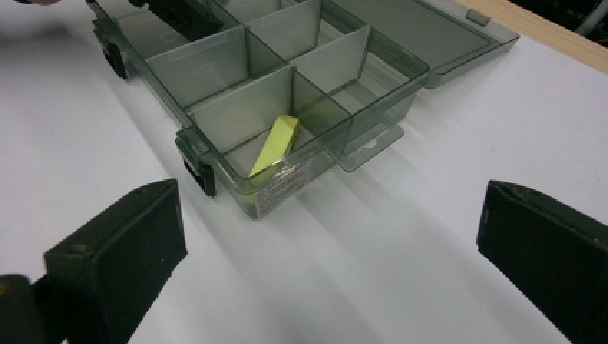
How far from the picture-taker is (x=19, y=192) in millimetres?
166

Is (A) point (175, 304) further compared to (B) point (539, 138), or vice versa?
(B) point (539, 138)

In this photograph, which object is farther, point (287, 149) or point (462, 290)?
point (287, 149)

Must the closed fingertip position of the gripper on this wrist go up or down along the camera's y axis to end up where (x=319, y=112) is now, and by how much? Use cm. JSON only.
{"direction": "up", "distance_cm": 3.9}

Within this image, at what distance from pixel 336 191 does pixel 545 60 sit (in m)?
0.226

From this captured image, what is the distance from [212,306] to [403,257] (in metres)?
0.095

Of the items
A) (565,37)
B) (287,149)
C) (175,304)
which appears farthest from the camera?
(565,37)

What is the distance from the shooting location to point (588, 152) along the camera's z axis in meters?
0.203

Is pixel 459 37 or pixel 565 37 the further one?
pixel 565 37

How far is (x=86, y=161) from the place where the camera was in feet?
0.587

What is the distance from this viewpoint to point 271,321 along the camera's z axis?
0.138 m

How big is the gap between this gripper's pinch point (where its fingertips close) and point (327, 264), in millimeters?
57

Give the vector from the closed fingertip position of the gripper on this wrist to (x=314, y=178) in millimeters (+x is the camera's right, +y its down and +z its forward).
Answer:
(-2, -3, 67)

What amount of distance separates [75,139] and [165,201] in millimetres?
152

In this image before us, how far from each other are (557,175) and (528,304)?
3.56 inches

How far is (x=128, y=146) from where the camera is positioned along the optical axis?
18.6 centimetres

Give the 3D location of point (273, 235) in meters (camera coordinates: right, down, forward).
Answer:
(-0.016, 0.033, 0.160)

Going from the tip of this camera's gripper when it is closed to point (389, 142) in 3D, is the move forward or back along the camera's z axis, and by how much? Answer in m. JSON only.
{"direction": "forward", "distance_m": 0.043}

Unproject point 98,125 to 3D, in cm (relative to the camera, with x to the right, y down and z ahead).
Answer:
(-12.9, -2.9, 19.4)

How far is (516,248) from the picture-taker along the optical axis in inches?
3.14

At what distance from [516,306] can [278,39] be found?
209 millimetres

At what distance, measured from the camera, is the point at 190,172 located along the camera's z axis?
0.585ft

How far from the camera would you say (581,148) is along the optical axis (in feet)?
0.673

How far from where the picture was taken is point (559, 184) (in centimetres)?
18.8

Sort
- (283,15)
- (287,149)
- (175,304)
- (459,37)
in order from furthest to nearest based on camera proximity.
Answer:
1. (459,37)
2. (283,15)
3. (287,149)
4. (175,304)

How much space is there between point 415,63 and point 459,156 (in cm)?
6.5

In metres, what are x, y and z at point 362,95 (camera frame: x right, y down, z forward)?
(0.042, -0.054, 0.222)
